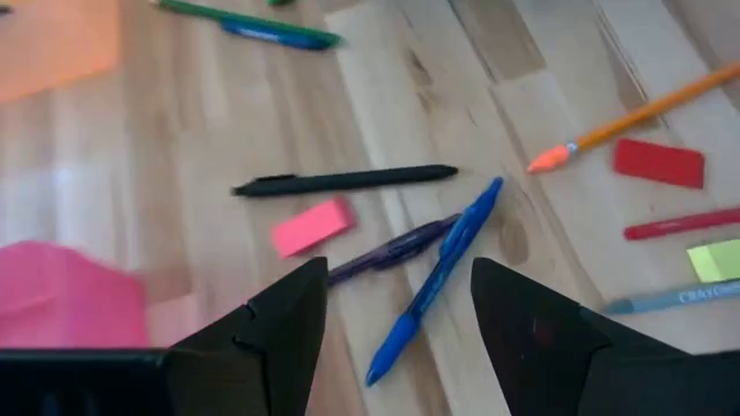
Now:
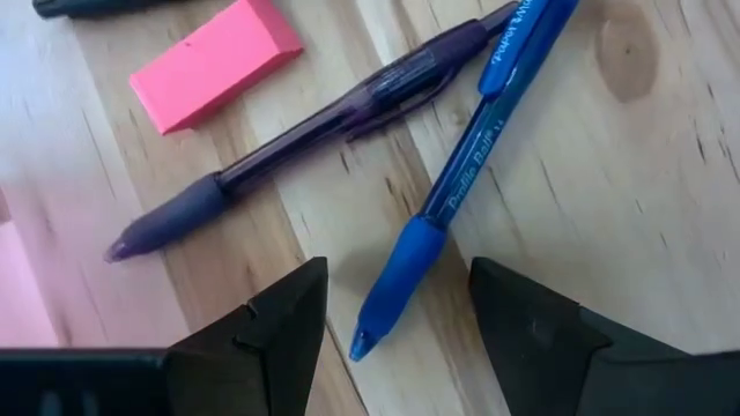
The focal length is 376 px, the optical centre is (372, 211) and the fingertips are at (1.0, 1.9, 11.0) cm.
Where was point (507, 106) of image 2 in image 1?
[450, 264]
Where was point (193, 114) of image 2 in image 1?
[299, 251]
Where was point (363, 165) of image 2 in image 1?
[381, 284]
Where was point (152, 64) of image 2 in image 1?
[284, 225]
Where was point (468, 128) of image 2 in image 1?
[432, 272]
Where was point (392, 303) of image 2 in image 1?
[389, 356]
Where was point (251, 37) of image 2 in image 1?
[331, 218]
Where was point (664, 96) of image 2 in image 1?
[532, 264]
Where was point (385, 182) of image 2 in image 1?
[391, 293]
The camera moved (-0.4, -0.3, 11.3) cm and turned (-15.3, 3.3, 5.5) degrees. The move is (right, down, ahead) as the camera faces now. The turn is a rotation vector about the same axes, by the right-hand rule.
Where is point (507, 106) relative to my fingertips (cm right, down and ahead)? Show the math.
In image 1: (450, 264)
Lens distortion: small
With the camera's turn undone = (450, 264) rotated by (15.3, -3.3, -5.5) degrees = (427, 156)
Parallax in x = 427 - 507 = -80 px
Pixels from centre = 427 - 372 = 55 px
Depth = (focal length * move right - pixels from centre * move ahead) / parallax = (376 * (-0.4) - 55 * 11.3) / (-80) = (-150.4 - 621.5) / (-80) = -771.9 / (-80) = 9.6 cm
Right of the camera = (x - centre x) * depth / focal length = (507 - 372) * 9.6 / 376 = 3.4 cm
Down from the camera = (y - centre y) * depth / focal length = (106 - 211) * 9.6 / 376 = -2.7 cm
From the fingertips = (right, down, depth) - fingertips = (3.4, -2.7, 9.6) - (1.0, 1.9, 11.0) = (2.4, -4.6, -1.4) cm
Between the fingers? no
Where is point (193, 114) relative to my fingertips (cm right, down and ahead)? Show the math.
In image 1: (299, 251)
Lens distortion: small
With the camera's turn undone = (299, 251) rotated by (15.3, -3.3, -5.5) degrees = (275, 158)
Parallax in x = 275 - 193 = 82 px
Pixels from centre = 275 - 372 = -97 px
Depth = (focal length * move right - pixels from centre * move ahead) / parallax = (376 * (-0.4) - (-97) * 11.3) / 82 = (-150.4 - (-1096.1)) / 82 = 945.7 / 82 = 11.5 cm
Right of the camera = (x - centre x) * depth / focal length = (193 - 372) * 11.5 / 376 = -5.5 cm
Down from the camera = (y - centre y) * depth / focal length = (114 - 211) * 11.5 / 376 = -3.0 cm
From the fingertips = (right, down, depth) - fingertips = (-5.5, -3.0, 11.5) - (1.0, 1.9, 11.0) = (-6.5, -4.9, 0.5) cm
Between the fingers? no
